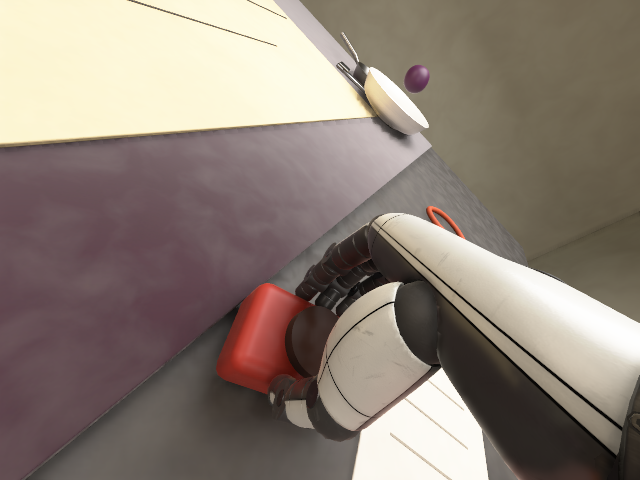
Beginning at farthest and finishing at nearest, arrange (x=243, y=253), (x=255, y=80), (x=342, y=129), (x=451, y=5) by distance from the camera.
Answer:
(x=451, y=5) → (x=342, y=129) → (x=255, y=80) → (x=243, y=253)

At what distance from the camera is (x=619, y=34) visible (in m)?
2.252

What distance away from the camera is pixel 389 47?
3.084 m

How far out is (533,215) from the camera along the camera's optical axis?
3063 mm

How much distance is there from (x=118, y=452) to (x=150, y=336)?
0.072 metres

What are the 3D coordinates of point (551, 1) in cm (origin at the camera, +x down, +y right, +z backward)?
(-217.8, 211.4, -235.9)

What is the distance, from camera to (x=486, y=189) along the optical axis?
10.453 ft

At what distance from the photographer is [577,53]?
7.899 feet

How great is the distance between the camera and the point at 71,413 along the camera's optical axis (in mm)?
157

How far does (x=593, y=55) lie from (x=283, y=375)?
3.788 m

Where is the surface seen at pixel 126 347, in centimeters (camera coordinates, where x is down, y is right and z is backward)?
(7.9, -14.1, -18.9)

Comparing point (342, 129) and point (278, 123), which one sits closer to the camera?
point (278, 123)

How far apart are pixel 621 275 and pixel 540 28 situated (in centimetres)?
237.3

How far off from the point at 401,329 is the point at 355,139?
0.697 m

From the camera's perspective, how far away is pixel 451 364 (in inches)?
3.20

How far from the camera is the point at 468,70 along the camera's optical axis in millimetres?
2824

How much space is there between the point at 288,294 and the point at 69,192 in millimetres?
209

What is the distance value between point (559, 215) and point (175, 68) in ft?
12.798

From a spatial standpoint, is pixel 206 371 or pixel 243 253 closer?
pixel 206 371

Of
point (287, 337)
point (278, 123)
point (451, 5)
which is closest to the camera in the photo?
point (287, 337)

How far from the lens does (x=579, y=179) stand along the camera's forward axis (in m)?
2.745

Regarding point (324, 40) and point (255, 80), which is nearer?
point (255, 80)

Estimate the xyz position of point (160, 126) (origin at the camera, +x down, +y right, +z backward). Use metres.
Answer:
(-0.139, -0.195, -0.315)
